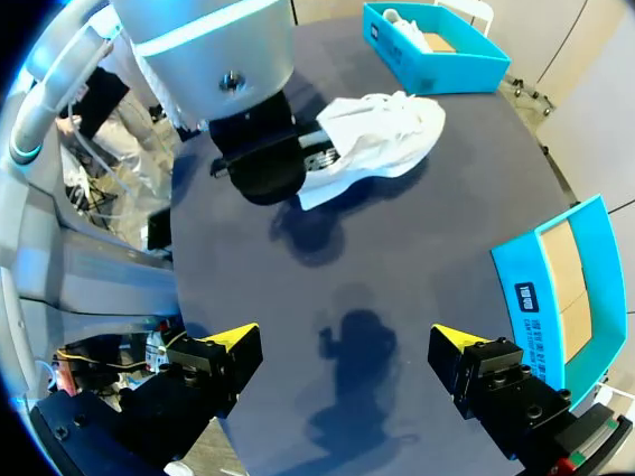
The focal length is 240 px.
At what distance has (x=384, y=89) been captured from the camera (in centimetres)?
49.4

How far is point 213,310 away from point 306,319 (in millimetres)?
193

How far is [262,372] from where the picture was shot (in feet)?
1.253

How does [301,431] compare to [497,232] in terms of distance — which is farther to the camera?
[497,232]

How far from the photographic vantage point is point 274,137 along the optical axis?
0.185m

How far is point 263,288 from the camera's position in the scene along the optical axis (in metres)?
0.419

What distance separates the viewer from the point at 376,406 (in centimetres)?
33.5

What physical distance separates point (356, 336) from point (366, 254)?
0.473ft

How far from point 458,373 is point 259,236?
1.357 feet

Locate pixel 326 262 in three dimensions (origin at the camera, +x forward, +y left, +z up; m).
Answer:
(0.413, -0.016, -0.043)

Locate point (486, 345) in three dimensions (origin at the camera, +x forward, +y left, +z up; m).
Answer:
(0.066, -0.063, -0.042)

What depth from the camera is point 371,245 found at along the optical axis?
16.04 inches

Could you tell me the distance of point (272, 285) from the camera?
1.373ft

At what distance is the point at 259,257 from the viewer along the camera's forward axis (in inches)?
17.13

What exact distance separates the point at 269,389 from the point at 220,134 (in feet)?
1.371

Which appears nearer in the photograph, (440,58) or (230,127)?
(230,127)

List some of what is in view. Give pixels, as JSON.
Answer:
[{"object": "shoe", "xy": [381, 136]}]

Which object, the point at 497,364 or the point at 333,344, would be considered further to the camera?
the point at 333,344
